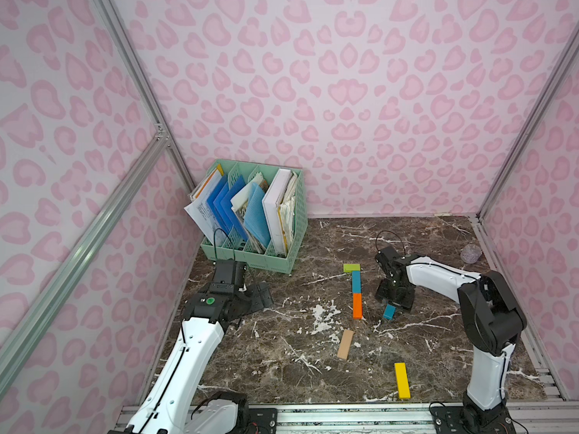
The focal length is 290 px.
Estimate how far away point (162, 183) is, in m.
0.977
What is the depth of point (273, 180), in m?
0.973
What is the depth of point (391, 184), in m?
1.154
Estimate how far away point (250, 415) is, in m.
0.761
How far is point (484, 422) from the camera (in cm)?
64.3
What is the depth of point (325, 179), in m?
1.137
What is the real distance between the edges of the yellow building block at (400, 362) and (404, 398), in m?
0.093
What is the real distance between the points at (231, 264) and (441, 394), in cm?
66.7
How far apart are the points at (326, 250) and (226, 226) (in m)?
0.381
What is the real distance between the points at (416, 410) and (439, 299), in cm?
35.7
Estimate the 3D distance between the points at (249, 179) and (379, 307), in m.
0.618
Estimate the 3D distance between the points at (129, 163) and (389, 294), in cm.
84.0
